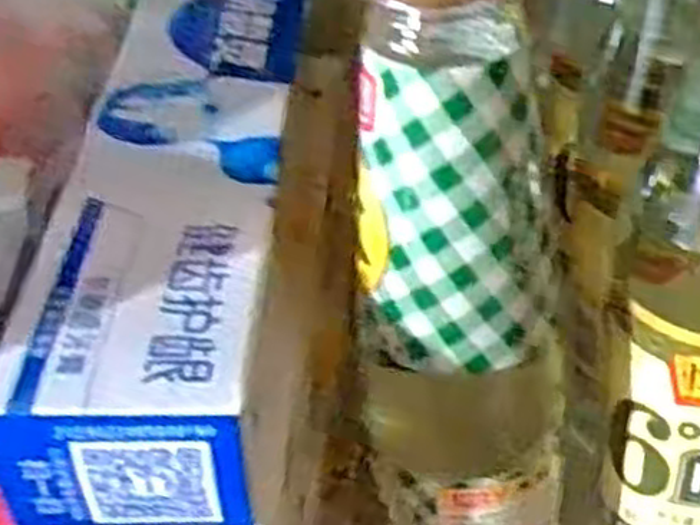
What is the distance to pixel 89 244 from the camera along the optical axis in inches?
9.71

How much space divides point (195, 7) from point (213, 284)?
0.14 metres

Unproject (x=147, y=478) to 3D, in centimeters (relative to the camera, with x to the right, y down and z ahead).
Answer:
(-4.1, 4.6, 21.5)

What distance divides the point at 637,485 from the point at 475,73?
155 millimetres

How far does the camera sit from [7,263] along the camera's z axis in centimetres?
23.7

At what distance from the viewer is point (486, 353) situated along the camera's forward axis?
24.1 cm

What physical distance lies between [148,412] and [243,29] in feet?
0.54

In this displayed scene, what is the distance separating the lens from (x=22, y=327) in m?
0.22

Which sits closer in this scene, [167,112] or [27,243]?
[27,243]

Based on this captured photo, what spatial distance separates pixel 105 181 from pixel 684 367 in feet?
0.51

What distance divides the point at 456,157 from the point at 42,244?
0.10m

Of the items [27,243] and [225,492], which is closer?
[225,492]

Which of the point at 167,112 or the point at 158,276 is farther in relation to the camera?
the point at 167,112

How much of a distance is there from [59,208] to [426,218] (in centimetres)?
8.9

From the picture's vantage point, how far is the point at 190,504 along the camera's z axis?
8.69 inches

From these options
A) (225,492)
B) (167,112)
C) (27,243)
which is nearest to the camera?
(225,492)

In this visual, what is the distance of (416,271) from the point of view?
23.2 cm

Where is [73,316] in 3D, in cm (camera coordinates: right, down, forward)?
(-5.7, 1.2, 22.5)

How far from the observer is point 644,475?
0.29 meters

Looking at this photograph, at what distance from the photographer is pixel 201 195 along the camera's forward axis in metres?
0.26

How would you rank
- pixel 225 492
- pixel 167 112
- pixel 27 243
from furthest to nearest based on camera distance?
pixel 167 112 → pixel 27 243 → pixel 225 492

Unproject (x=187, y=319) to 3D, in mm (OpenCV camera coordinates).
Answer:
(-34, 13, 225)

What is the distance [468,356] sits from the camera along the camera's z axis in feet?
0.79
